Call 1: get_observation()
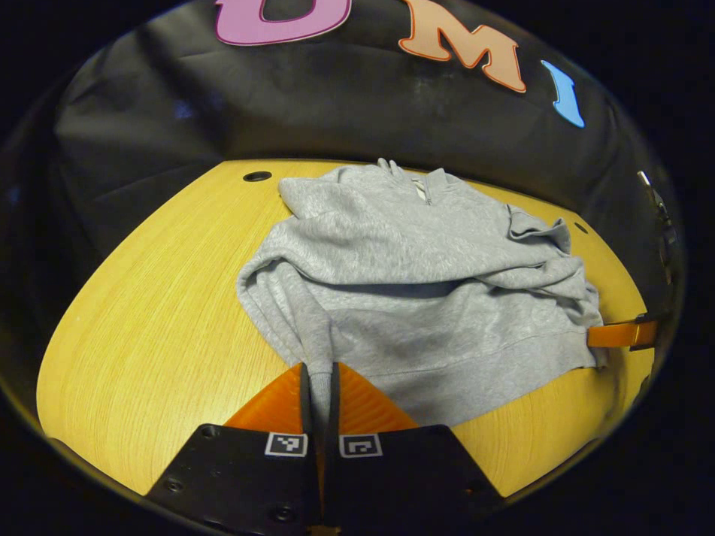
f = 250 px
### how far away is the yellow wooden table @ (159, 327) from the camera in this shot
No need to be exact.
I'd estimate 14 cm.

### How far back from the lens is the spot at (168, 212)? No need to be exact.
Close to 27 cm.

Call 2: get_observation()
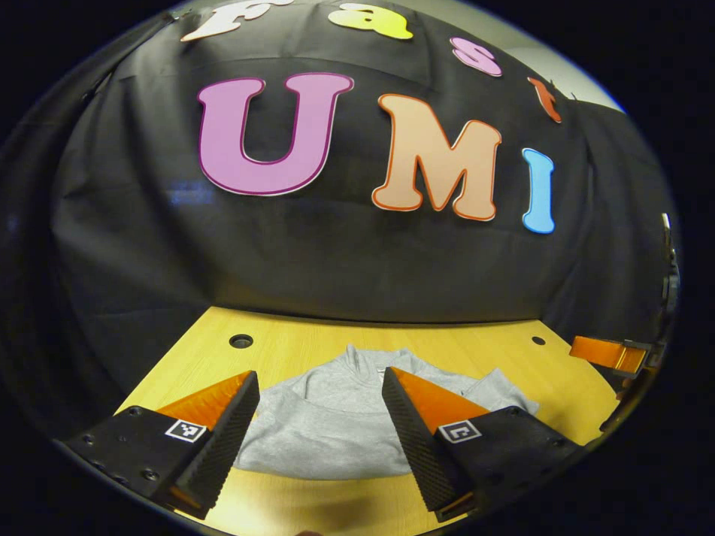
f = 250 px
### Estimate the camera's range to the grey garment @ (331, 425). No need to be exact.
It's about 27 cm away.

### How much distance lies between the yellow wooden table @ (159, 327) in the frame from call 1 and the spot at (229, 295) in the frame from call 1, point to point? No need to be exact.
About 7 cm apart.

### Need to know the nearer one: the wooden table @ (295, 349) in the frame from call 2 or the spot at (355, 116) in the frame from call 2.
Pretty sure it's the spot at (355, 116) in the frame from call 2.

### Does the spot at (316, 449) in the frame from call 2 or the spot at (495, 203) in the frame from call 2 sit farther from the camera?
I'd go with the spot at (495, 203) in the frame from call 2.

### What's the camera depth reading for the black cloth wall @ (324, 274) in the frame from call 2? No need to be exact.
It's about 48 cm away.

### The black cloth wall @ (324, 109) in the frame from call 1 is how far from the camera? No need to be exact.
The camera is 37 cm from the black cloth wall @ (324, 109) in the frame from call 1.

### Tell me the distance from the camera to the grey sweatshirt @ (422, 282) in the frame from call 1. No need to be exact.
It's about 18 cm away.

